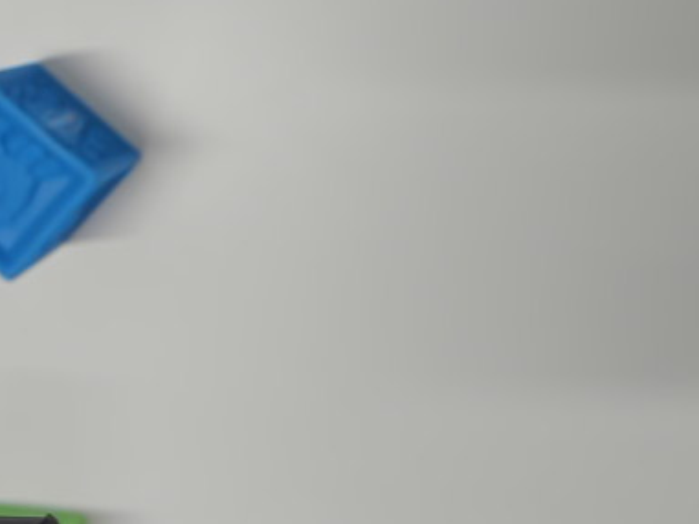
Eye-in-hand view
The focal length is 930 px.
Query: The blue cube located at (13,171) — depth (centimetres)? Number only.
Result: 35.3
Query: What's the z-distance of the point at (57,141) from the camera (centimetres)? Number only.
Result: 34.9
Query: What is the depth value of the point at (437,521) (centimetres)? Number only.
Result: 43.3
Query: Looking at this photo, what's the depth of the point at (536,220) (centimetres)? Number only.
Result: 39.1
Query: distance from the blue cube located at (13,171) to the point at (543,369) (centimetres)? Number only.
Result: 22.8
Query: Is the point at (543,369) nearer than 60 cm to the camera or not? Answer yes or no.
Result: Yes.
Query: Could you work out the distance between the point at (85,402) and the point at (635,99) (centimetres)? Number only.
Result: 27.4
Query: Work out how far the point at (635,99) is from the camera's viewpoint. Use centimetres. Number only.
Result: 37.5
